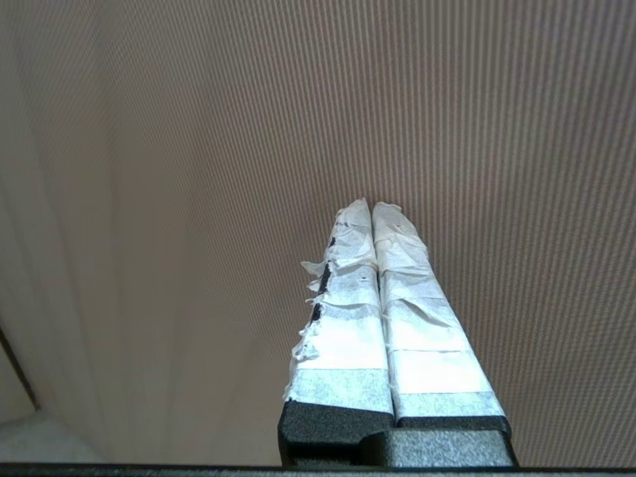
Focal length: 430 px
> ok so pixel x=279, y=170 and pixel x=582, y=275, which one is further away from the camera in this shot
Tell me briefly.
Pixel x=279, y=170 is the farther one.
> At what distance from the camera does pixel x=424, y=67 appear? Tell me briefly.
Looks like 9.7 cm.
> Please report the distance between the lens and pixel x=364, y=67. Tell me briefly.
Approximately 10.5 cm.
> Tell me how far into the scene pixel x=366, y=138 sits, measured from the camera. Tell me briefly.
The camera is 11.4 cm from pixel x=366, y=138.
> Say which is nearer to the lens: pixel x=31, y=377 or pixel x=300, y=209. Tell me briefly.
The closer one is pixel x=300, y=209.
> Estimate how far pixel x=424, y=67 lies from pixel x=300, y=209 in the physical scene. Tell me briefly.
Around 6.0 cm.
